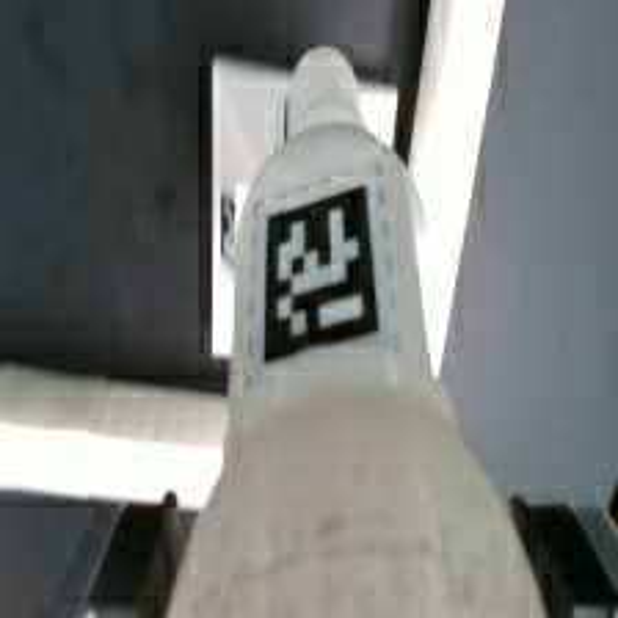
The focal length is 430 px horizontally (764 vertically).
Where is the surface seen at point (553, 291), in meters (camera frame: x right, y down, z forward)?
(0.137, -0.004, 0.250)

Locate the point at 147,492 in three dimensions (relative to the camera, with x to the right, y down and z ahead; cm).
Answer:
(-8.5, 5.4, 22.4)

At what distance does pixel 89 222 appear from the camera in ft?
0.721

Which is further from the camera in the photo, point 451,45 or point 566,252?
point 566,252

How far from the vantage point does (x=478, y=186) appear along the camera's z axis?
23.1 cm

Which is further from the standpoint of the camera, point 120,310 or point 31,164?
point 120,310

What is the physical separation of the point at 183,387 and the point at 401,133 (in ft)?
0.468

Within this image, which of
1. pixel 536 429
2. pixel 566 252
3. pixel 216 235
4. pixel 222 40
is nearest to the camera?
pixel 222 40

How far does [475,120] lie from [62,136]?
19.1 cm

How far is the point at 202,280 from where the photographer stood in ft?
0.761

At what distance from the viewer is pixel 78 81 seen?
203mm

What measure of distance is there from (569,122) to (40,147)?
10.41 inches

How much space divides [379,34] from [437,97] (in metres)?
0.038

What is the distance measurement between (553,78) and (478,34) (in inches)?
2.57

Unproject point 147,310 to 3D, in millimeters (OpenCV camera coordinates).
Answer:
(-89, 2, 234)

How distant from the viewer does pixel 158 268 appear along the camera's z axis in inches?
9.00

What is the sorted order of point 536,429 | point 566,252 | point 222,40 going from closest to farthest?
point 222,40 → point 566,252 → point 536,429

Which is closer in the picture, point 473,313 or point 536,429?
point 473,313

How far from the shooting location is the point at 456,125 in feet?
0.622

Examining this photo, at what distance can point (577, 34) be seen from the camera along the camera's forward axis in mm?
216

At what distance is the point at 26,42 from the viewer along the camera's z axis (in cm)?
19.8

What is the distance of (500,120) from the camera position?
223mm

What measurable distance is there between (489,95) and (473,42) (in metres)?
0.044
